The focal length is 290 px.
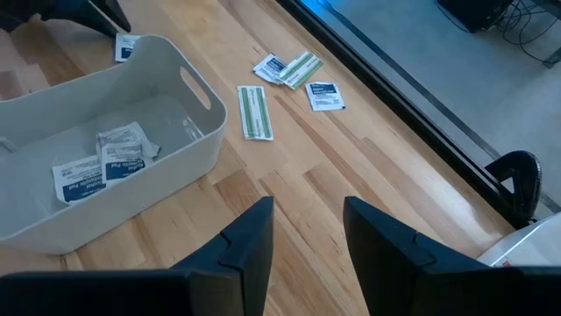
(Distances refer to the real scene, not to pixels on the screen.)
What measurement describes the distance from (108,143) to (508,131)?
92.40 inches

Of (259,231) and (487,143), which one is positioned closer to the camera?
(259,231)

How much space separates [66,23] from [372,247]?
1.589ft

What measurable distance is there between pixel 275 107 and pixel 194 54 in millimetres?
140

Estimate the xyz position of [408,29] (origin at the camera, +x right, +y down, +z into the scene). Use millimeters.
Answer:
(1010, -1060, 2320)

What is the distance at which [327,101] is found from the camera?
0.398m

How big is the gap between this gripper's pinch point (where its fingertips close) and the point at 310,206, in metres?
0.209

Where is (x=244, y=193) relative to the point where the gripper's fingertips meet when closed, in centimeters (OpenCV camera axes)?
(-5.6, 1.9, 19.8)

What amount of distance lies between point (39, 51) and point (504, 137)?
2321 mm

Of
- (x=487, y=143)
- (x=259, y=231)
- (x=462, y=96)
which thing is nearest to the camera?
(x=259, y=231)

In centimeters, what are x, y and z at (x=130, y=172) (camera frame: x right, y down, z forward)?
(-15.6, 1.4, 28.2)

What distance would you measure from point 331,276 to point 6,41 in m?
0.470

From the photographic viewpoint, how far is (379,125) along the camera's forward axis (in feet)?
1.301

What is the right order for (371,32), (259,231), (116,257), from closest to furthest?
(259,231) < (116,257) < (371,32)

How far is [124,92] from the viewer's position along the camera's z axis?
31.3cm

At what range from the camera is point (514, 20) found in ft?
8.705

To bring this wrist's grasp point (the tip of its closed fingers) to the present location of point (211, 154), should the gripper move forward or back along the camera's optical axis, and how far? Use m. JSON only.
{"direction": "forward", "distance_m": 0.165}

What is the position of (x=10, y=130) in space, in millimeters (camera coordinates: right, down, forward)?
(-250, -26, 256)

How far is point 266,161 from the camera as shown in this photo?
0.333 metres

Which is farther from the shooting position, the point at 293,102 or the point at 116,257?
the point at 293,102

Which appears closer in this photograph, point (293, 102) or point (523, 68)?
point (293, 102)

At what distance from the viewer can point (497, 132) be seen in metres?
1.879

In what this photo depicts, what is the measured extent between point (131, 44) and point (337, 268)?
38.4cm

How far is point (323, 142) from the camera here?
0.363 metres

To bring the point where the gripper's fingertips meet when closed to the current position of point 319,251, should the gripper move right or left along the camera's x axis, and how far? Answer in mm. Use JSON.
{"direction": "right", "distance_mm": 24}

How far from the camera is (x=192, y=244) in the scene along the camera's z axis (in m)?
0.271

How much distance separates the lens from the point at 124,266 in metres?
0.250
